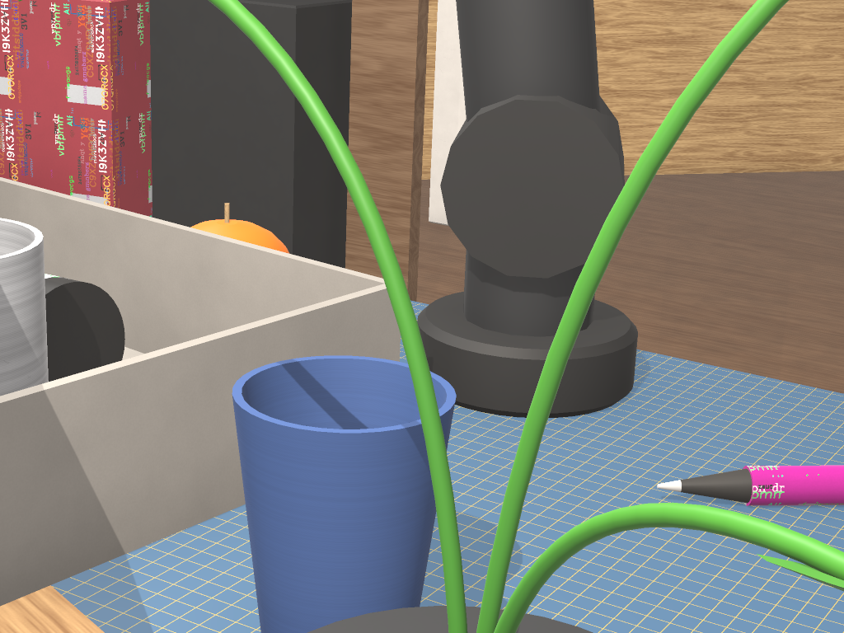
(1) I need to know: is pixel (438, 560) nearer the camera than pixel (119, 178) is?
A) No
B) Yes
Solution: B)
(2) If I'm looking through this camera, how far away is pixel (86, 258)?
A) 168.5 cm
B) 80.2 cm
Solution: B)
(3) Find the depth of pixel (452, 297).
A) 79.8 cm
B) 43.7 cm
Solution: A)
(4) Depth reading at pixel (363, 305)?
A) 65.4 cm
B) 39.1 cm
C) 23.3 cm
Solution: A)
